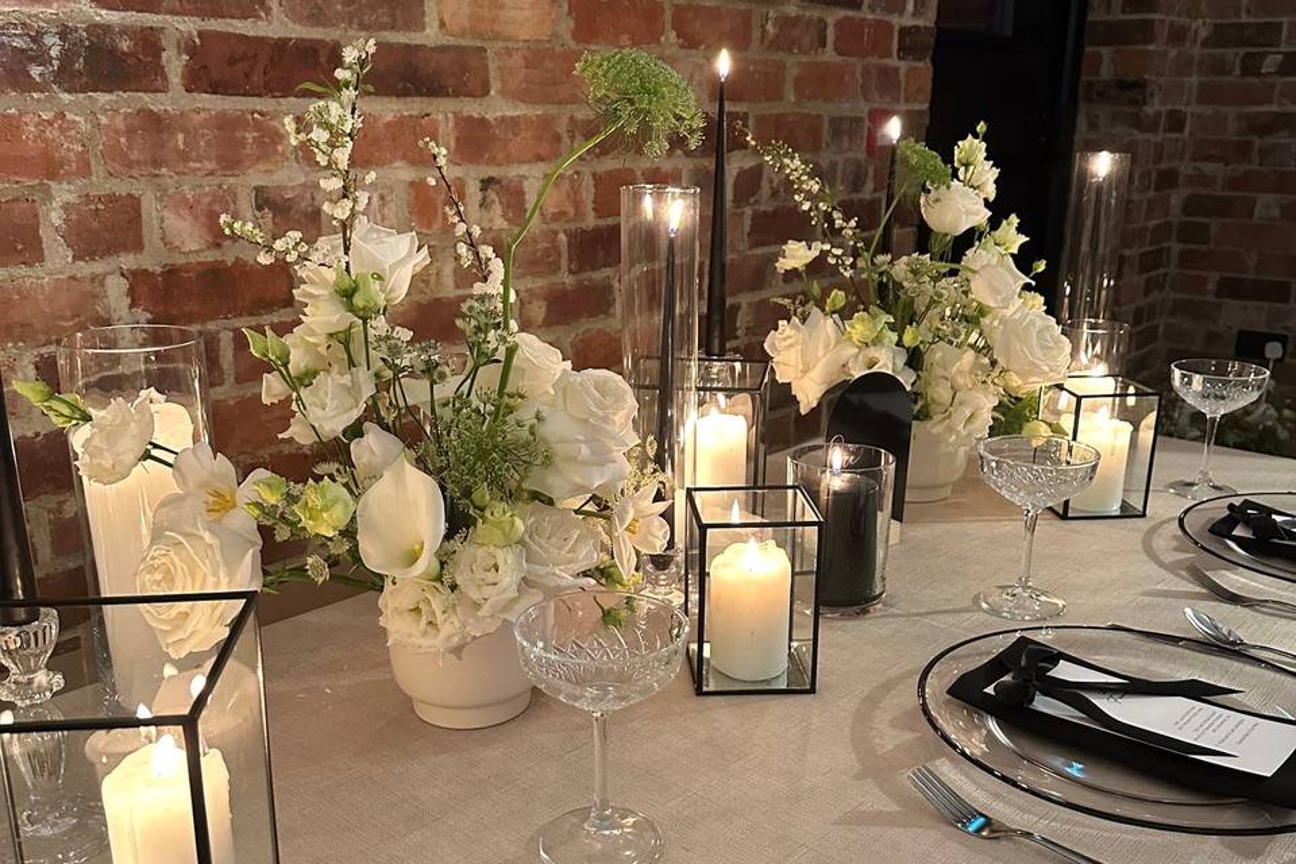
What distance separates the black-framed glass lantern at pixel x=752, y=589 from the camera? Reply in plain English.
=> Maybe 124cm.
What distance separates the white floral arrangement at pixel x=413, y=413 from the camera? Reply in plain English.
=> Maybe 118cm.
What distance separates the tall glass vase at pixel x=664, y=339 from the camera? Reply in plain English.
=> Maybe 138cm.
What distance separates the black taper candle at pixel x=720, y=227 from the camera? Reply in plain English.
=> Maybe 149cm.
What distance separates the wine glass at pixel x=1033, y=493 from the camera? Reply in plain English.
=> Maybe 138cm.
What distance separates point x=57, y=118 from the camera? Reply in plain English.
=> Maybe 123cm.
Give me the depth of point x=1046, y=737. Reply in plain English.
=> That's 116cm.
Please report the distance between the lens and point x=207, y=74. Reply in plain English.
=> I'd estimate 131cm.
